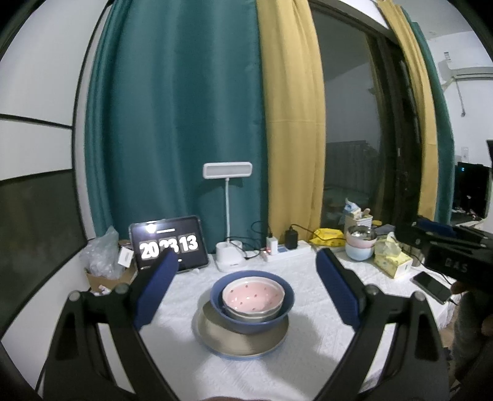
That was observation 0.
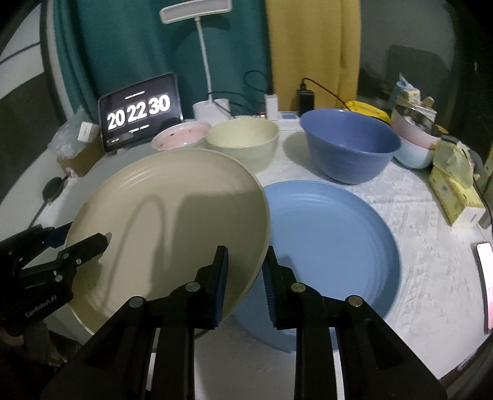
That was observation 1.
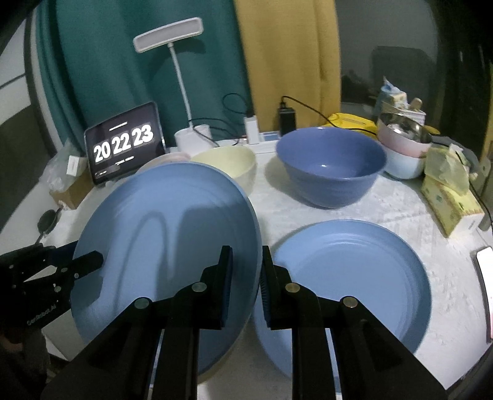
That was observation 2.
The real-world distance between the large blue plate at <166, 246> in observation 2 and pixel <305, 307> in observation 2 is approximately 0.13 meters.
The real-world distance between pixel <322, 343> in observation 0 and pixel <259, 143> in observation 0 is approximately 0.64 meters.
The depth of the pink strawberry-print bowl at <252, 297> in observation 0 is 0.39 meters.
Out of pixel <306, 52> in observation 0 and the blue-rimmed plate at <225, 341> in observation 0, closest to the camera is the blue-rimmed plate at <225, 341> in observation 0.
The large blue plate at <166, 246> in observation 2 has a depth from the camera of 0.15 meters.
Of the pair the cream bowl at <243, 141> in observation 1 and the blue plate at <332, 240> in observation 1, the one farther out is the cream bowl.
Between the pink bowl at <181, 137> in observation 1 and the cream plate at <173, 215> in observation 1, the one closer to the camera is the cream plate.
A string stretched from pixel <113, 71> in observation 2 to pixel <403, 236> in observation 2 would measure 0.76 meters.
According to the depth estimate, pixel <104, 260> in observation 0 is 0.39 meters from the camera.
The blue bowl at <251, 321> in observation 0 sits 0.29 meters from the camera.
